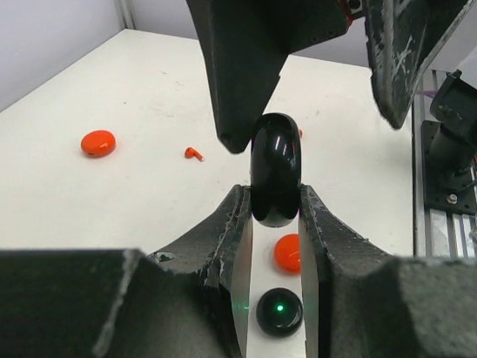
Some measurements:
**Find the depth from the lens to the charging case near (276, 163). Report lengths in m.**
The camera is separated from the charging case near (276, 163) by 0.128 metres.

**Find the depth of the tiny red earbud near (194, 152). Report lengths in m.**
The camera is separated from the tiny red earbud near (194, 152) by 0.527 metres.

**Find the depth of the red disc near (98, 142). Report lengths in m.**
The camera is separated from the red disc near (98, 142) by 0.519 metres.

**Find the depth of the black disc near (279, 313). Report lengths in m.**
The camera is separated from the black disc near (279, 313) by 0.340 metres.

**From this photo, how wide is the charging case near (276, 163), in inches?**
The charging case near (276, 163) measures 0.8 inches across.

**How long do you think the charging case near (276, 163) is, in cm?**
In real life, the charging case near (276, 163) is about 4.6 centimetres long.

